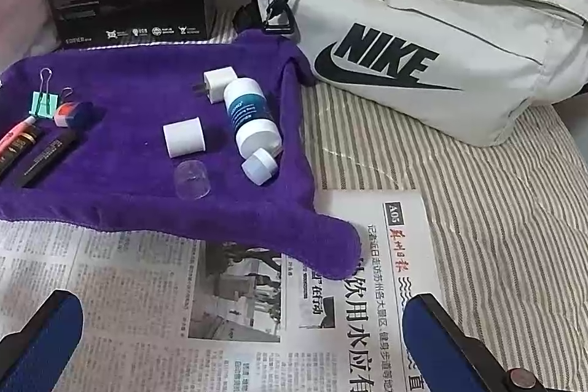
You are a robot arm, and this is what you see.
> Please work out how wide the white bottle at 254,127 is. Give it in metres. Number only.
0.033
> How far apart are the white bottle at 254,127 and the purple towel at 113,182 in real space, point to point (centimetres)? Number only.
12.8
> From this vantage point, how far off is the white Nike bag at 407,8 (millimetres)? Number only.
284
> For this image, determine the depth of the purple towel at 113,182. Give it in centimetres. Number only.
31.0
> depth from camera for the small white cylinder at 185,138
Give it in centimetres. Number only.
30.8
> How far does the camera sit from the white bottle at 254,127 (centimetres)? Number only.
29.6
